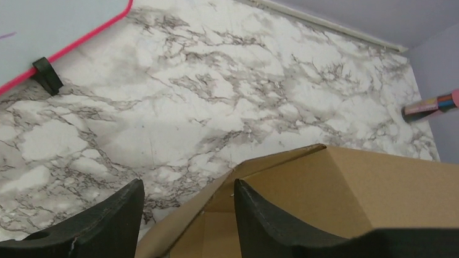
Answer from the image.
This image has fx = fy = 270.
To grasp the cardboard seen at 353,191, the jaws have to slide right.
